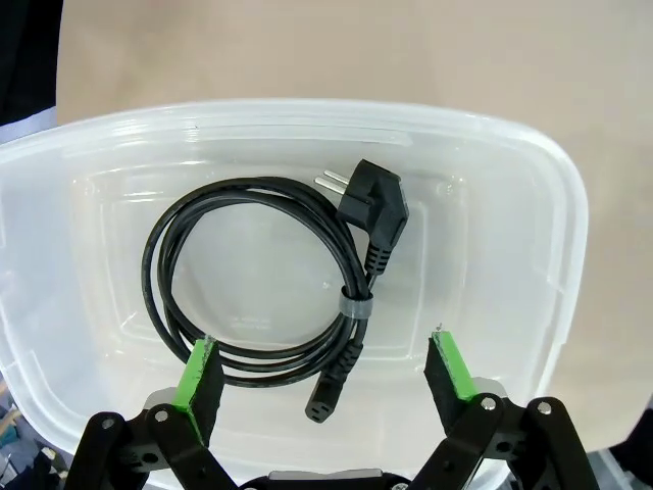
checking depth order, the point at (367, 163) or the point at (129, 349) nearer the camera?
=> point at (367, 163)
Report the depth value at the point at (447, 323). [centimeters] Digits only.
=> 25.8
depth from camera for the point at (557, 372)
[centimeters] Digits only.
=> 27.0
Give me the depth of the point at (225, 410). [centimeters] Digits only.
=> 30.2
Between the point at (557, 372) and the point at (447, 323), how far is it in centimeters? Digits only.
=> 12.8
